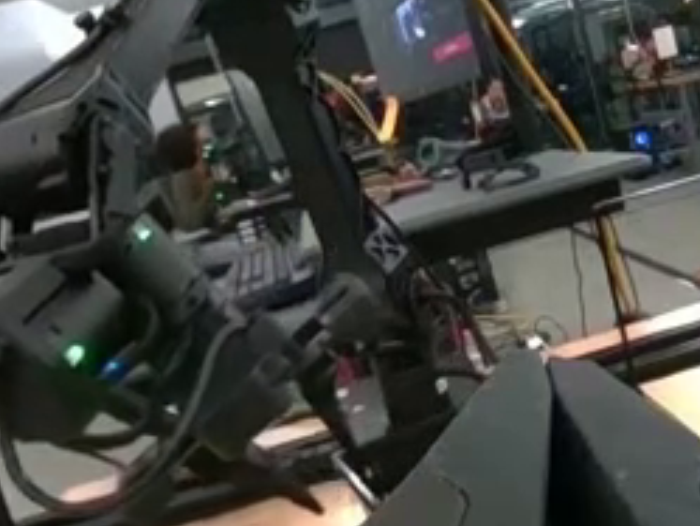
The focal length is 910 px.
Prompt: Is the surface at (116, 338) nearer the camera than the surface at (684, 127), or is it the reverse? Answer in JSON.
Response: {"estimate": "surface at (116, 338)"}

Prompt: Next, the distance between the surface at (116, 338) and the surface at (619, 459). (in inches) Round it. Answer in JSON.
Response: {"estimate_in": 17}

Prompt: What's the depth to the surface at (32, 358) (inches)? Round it. Answer in JSON.
Response: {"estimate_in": 17}

Prompt: Could you tell me how far apart the surface at (32, 358) and the surface at (338, 299) really are (inches)? Round it. Answer in JSON.
Response: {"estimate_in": 12}

Prompt: Which is farther from the spot the photo was taken from, the surface at (198, 412) or the surface at (639, 341)? Answer in JSON.
Response: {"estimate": "surface at (639, 341)"}

Prompt: Taking 10 in as the threshold, is the surface at (338, 299) beyond it from the camera? Answer in JSON.
Response: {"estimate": true}

Prompt: From this vantage point, how far off is the surface at (619, 459) (inches)? Round it. Answer in JSON.
Response: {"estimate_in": 3}

